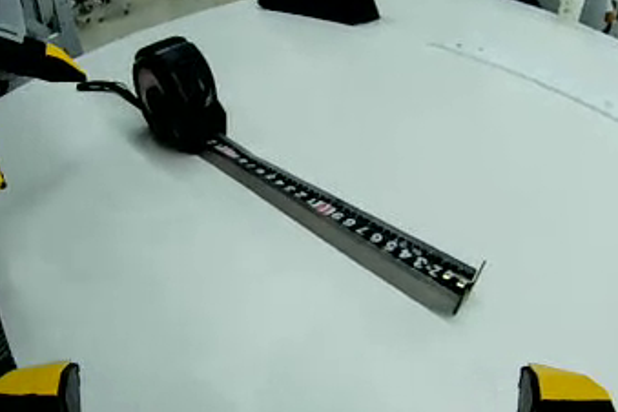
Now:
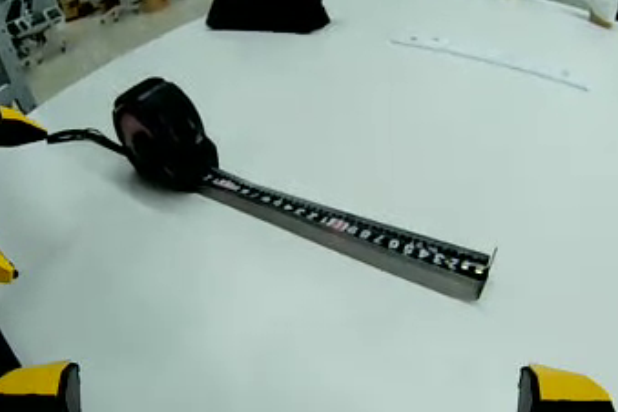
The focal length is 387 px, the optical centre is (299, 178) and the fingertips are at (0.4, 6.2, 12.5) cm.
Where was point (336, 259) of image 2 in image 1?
[317, 244]
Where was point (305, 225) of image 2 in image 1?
[293, 203]
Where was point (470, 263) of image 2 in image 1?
[453, 274]
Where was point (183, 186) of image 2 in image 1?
[187, 148]
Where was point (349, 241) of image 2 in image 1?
[332, 227]
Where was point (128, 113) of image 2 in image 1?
[146, 67]
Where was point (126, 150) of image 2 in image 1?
[141, 104]
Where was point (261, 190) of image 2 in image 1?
[258, 162]
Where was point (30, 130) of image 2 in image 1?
[67, 69]
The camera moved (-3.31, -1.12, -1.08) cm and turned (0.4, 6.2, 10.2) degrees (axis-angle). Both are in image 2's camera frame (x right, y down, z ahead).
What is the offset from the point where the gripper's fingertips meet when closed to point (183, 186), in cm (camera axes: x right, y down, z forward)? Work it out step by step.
Match in image 1: (187, 148)
Lens distortion: small
With the camera's turn undone = (187, 148) rotated by (-0.4, -6.2, -10.2) degrees = (137, 174)
Shift in x = 137 − 183 = -46 px
Pixels from centre = 137 − 299 = -162 px
Depth = (focal length × move right − pixels from centre × move ahead) / shift = (387 × (-3.31) − (-162) × (-1.08)) / (-46) = (-1280.97 − 174.96) / (-46) = -1455.93 / (-46) = 31.7 cm
Right of the camera ≈ -9.9 cm
Down from the camera ≈ 0.7 cm
Offset = (right, down, depth) − fingertips = (-9.9, 0.7, 31.7) − (0.4, 6.2, 12.5) = (-10.3, -5.5, 19.2) cm
Is that point where the fingertips would close? no
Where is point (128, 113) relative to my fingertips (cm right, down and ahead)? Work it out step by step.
Match in image 1: (146, 67)
Lens distortion: significant, but it mostly cancels in the depth
With the camera's turn undone = (146, 67) rotated by (-0.4, -6.2, -10.2) degrees = (77, 98)
Shift in x = 77 − 128 = -51 px
Pixels from centre = 77 − 299 = -222 px
Depth = (focal length × move right − pixels from centre × move ahead) / shift = (387 × (-3.31) − (-222) × (-1.08)) / (-51) = (-1280.97 − 239.76) / (-51) = -1520.73 / (-51) = 29.8 cm
Right of the camera ≈ -14.3 cm
Down from the camera ≈ -5.4 cm
Offset = (right, down, depth) − fingertips = (-14.3, -5.4, 29.8) − (0.4, 6.2, 12.5) = (-14.7, -11.6, 17.3) cm
Is that point where the fingertips would close? no
